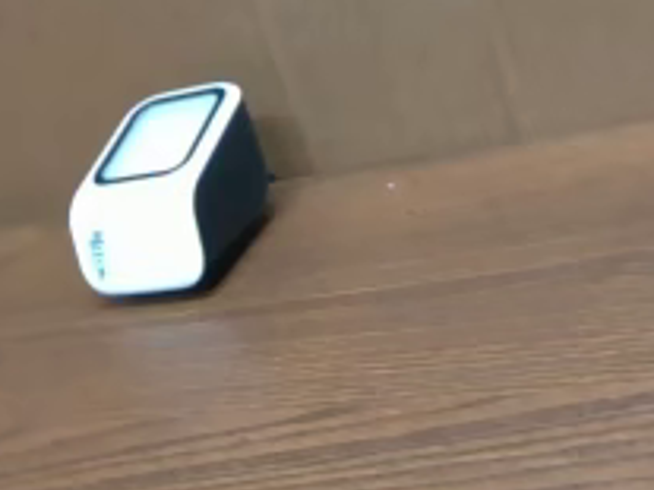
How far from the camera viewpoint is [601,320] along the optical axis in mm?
443

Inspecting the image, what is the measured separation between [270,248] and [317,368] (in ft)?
0.50

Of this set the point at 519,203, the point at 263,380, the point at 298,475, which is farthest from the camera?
the point at 519,203

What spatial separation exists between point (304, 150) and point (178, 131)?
0.11 m

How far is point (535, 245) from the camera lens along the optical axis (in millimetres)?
519

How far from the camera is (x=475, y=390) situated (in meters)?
0.43

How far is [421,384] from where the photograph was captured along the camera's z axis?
450 mm

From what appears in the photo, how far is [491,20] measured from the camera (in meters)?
0.61

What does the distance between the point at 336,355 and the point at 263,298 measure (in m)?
0.09

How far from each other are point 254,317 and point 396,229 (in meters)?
0.10

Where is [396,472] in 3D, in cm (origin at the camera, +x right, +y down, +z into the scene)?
(2.8, 8.8, 40.2)

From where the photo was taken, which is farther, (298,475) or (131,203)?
(131,203)

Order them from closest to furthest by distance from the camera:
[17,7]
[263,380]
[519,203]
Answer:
1. [263,380]
2. [519,203]
3. [17,7]

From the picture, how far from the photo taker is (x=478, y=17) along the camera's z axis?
0.61m

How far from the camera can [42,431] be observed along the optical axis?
0.53 metres

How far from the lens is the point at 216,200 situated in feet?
1.98

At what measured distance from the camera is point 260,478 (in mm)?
430

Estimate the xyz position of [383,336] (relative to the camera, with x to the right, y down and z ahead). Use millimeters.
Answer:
(28, 44, 495)

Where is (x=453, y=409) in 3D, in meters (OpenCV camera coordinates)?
(0.053, 0.068, 0.426)

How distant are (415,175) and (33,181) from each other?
33.6cm

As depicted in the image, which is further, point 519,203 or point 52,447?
point 519,203

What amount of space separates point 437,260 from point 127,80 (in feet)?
1.00

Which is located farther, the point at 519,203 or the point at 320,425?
the point at 519,203
